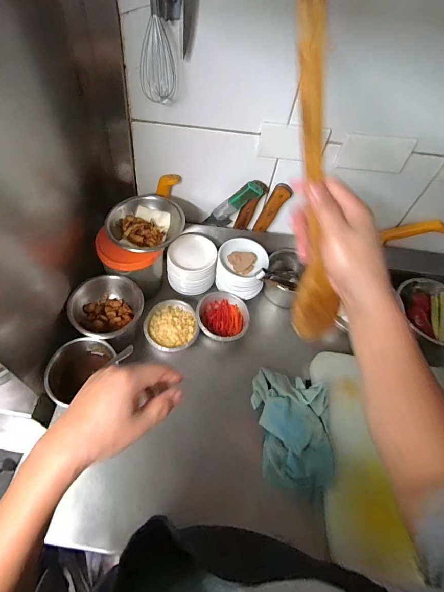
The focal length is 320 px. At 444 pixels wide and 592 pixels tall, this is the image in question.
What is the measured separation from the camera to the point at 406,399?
363 millimetres

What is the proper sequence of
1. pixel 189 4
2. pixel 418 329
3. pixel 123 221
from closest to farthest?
1. pixel 189 4
2. pixel 123 221
3. pixel 418 329

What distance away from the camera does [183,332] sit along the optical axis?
0.673m

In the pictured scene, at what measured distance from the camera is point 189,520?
1.751 ft

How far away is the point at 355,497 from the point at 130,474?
0.354 metres

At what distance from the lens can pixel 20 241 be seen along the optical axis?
61.3cm

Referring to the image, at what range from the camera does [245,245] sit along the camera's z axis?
73.4 centimetres

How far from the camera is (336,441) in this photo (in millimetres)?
589

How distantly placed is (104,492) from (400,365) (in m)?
0.483

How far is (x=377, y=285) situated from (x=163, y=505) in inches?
18.37

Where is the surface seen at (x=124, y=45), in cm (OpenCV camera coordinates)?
(-15.8, -40.5, 44.6)

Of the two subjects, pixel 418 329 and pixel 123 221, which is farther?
pixel 418 329

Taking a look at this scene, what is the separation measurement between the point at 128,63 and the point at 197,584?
0.662 meters

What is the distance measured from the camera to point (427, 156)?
605 millimetres

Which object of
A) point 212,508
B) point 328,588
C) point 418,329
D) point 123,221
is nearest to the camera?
point 328,588

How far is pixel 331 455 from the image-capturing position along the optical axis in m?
0.585

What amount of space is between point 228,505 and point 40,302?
1.650 feet

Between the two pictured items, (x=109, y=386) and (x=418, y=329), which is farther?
(x=418, y=329)

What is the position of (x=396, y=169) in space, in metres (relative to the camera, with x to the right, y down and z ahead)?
(0.338, -0.255, 0.631)

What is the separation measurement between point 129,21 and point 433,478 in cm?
69.8

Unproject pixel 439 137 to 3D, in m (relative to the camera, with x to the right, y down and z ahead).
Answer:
(0.392, -0.297, 0.586)

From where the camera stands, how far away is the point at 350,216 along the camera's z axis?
1.097ft

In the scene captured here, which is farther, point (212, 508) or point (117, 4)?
point (212, 508)
